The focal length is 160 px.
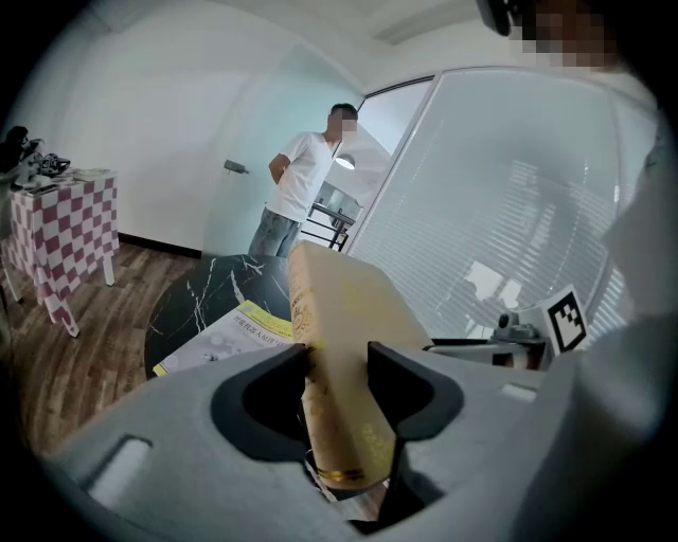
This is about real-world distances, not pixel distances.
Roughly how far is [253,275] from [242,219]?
1.183 m

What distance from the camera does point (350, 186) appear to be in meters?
3.693

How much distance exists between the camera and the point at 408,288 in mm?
685

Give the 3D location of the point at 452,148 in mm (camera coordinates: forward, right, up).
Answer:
(579, 561, 586)

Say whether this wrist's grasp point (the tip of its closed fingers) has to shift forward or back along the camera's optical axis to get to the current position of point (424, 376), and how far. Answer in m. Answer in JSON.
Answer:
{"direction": "back", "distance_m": 0.048}

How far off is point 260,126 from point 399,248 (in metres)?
1.533

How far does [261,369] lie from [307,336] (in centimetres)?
4.9

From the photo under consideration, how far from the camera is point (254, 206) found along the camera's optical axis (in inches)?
54.03

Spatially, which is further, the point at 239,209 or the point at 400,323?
the point at 239,209

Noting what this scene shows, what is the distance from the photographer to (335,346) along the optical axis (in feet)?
0.363

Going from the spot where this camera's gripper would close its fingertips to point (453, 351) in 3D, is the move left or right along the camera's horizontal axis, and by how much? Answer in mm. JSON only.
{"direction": "right", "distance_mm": 99}

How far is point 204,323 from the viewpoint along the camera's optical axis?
269 mm

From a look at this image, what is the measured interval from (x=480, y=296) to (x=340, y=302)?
0.602 metres

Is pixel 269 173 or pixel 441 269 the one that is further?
pixel 269 173

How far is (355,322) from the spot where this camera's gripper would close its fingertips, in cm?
2.3

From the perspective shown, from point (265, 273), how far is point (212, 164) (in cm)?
130.4

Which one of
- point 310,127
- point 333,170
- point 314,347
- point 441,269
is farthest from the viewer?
point 333,170

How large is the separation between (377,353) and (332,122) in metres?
1.299

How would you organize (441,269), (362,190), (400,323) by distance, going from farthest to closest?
(362,190) > (441,269) > (400,323)

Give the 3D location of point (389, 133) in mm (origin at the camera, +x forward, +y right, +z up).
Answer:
(1781, 697, 1855)

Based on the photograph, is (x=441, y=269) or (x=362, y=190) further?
(x=362, y=190)

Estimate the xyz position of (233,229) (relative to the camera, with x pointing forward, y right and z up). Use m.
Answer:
(1.368, -1.021, 0.372)

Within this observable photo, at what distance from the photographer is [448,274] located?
56.2 cm

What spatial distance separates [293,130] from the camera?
3.891ft

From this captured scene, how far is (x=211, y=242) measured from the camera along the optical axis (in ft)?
4.312

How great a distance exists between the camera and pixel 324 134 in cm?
92.3

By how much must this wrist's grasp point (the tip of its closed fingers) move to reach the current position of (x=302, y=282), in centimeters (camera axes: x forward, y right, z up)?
(3.3, -4.1, 4.0)
